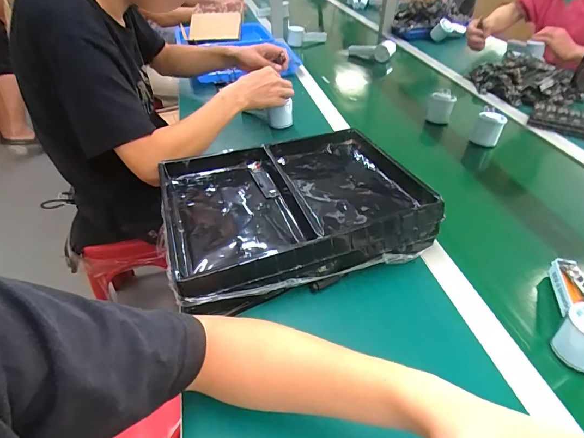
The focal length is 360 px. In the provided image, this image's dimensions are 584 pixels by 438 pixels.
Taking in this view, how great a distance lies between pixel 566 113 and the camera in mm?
864

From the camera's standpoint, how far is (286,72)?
1071 mm

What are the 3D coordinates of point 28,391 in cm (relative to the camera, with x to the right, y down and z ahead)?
(-15.1, 9.9, 20.8)

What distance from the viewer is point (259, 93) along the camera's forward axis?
2.387ft

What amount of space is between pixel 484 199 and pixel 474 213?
8.3 centimetres

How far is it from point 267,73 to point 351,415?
2.053ft

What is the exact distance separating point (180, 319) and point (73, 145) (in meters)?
0.622

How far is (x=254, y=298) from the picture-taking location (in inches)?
18.08

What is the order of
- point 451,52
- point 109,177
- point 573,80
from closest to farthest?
1. point 109,177
2. point 573,80
3. point 451,52

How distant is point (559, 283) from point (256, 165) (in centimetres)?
48.7

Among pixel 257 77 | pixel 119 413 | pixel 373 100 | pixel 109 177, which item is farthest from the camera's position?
pixel 373 100

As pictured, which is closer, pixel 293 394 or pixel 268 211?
pixel 293 394

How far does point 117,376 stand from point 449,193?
5.038 ft

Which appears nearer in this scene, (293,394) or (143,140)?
(293,394)

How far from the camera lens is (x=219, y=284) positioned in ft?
1.427

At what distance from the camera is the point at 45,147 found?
0.816 m

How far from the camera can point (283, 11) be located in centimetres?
156.5

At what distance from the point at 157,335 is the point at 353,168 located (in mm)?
457

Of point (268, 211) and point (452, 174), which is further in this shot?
point (452, 174)

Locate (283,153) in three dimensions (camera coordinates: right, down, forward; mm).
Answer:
(-15, -119, 661)

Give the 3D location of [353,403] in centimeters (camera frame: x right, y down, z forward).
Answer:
(4.8, 14.4, 28.3)

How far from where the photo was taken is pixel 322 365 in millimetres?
289

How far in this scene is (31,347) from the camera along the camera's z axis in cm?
21.1
